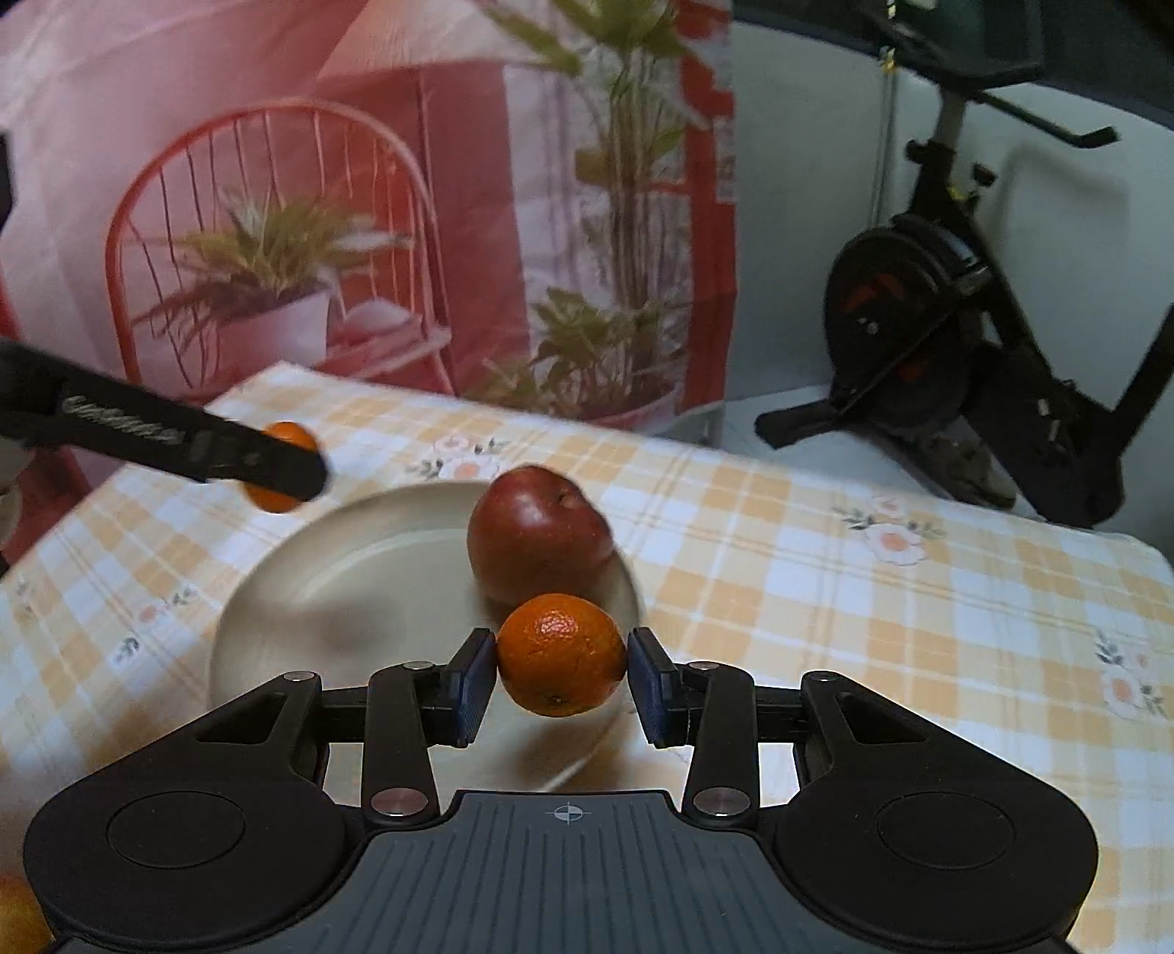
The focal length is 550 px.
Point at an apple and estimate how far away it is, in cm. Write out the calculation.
Location: (540, 538)
Endpoints: (467, 545), (607, 521)
Size in the image = sqrt((607 - 467)^2 + (545 - 521)^2) = 142 px
Physical size: about 6.1 cm
Distance from the camera = focal length * physical size / size in the image = 550 * 6.1 / 142 = 23.6 cm
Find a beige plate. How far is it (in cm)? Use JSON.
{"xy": [373, 588], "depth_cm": 26.9}
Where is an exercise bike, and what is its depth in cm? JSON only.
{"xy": [915, 289], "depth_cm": 87.5}
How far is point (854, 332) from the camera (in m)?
1.107
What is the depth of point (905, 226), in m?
0.850
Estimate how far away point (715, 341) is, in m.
0.898
